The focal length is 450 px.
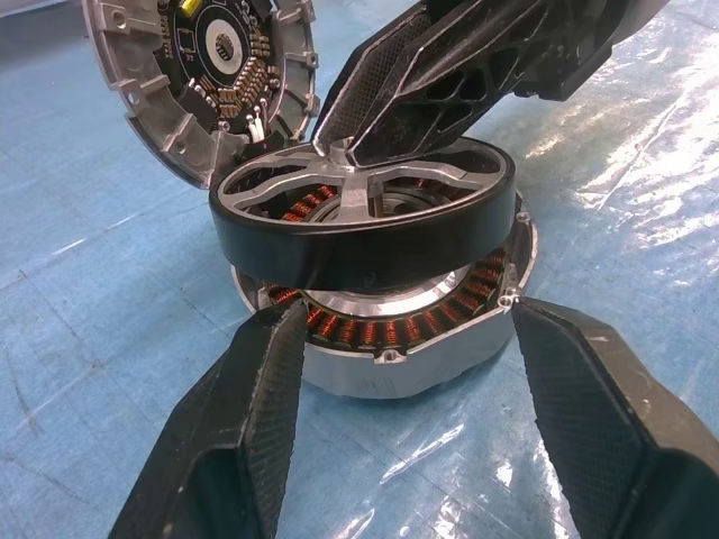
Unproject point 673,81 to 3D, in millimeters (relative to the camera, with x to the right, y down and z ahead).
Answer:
(181, -112, 251)

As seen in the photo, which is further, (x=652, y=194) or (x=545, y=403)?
(x=652, y=194)

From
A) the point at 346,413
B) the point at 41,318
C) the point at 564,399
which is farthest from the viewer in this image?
the point at 41,318

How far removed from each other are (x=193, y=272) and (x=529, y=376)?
0.135 m

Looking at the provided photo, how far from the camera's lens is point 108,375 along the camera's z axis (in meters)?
0.151

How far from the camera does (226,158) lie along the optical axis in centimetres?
13.7

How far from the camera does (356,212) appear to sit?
10.0 cm

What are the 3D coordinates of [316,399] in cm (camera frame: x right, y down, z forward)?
(-1.4, 4.0, 14.0)

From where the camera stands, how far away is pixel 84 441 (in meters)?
0.136

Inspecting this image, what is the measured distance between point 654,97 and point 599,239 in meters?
0.126

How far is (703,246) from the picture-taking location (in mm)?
170

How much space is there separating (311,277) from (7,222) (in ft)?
0.685

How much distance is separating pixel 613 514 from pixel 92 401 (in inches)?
5.90

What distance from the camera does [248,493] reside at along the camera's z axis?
64mm

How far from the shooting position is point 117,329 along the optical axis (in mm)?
164

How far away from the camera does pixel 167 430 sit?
0.213ft

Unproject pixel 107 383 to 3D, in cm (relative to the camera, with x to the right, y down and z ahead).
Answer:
(-8.6, 3.7, 14.9)

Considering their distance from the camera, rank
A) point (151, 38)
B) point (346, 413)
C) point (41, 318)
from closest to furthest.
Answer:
1. point (151, 38)
2. point (346, 413)
3. point (41, 318)

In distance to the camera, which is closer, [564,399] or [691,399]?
[564,399]

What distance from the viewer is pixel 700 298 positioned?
15.5cm

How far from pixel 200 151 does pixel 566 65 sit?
11.0 centimetres

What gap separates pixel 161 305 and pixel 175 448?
121 millimetres

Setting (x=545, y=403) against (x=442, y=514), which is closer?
(x=545, y=403)
